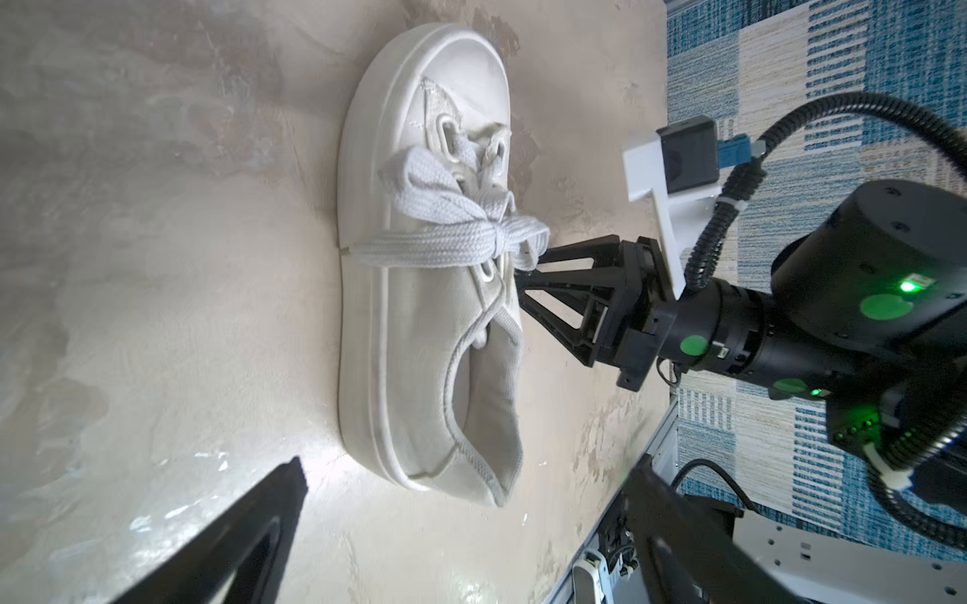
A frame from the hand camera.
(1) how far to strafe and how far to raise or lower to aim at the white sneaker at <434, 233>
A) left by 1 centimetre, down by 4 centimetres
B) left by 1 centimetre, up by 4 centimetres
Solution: B)
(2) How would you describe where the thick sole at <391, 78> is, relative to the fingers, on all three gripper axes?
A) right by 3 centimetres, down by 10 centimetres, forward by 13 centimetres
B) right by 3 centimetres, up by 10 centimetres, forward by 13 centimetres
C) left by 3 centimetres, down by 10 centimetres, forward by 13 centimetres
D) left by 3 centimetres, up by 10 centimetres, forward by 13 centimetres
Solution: D)
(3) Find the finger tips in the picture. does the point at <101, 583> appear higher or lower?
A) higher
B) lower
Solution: B)
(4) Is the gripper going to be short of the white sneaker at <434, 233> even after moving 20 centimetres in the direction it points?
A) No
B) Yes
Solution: A)
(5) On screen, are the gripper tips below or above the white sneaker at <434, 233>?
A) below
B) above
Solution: A)
